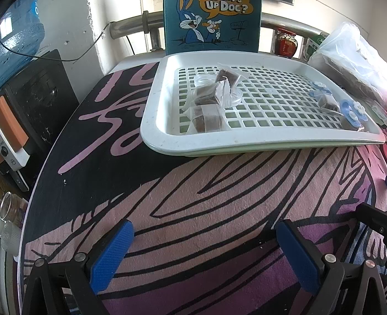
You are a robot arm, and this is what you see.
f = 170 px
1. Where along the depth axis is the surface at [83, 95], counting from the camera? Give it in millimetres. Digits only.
381
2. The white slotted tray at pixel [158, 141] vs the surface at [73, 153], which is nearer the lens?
white slotted tray at pixel [158, 141]
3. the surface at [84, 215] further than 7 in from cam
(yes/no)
No.
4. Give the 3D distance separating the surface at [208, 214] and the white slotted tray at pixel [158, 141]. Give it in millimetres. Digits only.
62
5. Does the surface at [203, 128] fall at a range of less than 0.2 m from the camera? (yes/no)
Yes.
